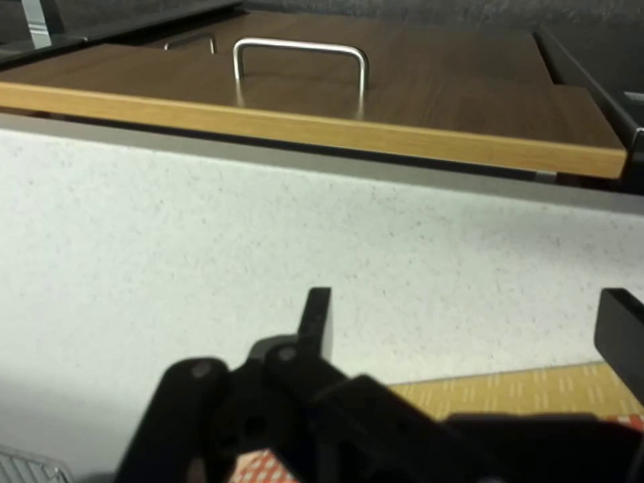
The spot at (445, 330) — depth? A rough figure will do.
It's roughly 32 cm from the lens.
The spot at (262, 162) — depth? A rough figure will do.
It's roughly 31 cm from the lens.
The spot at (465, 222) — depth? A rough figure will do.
It's roughly 28 cm from the lens.
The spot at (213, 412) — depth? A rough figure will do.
It's roughly 10 cm from the lens.
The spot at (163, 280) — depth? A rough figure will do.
It's roughly 37 cm from the lens.
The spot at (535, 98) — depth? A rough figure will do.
It's roughly 36 cm from the lens.
